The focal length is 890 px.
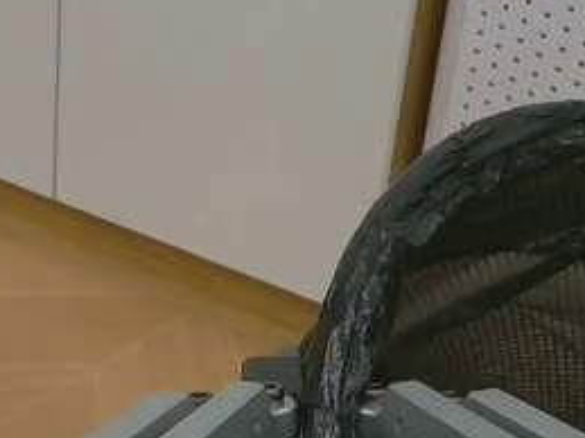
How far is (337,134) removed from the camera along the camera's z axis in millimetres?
802

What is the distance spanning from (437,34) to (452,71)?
0.124 ft

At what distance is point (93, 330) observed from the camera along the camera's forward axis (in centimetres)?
91.3

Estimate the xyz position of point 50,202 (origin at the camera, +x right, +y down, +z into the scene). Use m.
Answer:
(-0.298, -0.021, 1.091)

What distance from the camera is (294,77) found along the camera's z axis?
807mm

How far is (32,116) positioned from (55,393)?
33.3 centimetres

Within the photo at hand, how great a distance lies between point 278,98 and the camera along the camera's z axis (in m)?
0.82

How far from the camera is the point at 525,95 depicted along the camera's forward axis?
72.6 cm

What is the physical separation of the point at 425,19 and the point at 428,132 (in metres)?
0.10

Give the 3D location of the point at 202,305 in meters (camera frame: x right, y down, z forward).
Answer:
(-0.100, 0.095, 0.984)

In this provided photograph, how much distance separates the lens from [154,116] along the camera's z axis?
2.947ft

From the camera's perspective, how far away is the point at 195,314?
3.161 feet

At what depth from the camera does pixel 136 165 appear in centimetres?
92.9

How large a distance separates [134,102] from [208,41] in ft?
0.39

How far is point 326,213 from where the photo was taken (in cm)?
83.3

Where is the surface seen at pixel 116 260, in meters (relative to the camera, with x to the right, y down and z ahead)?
(-0.208, 0.049, 1.050)
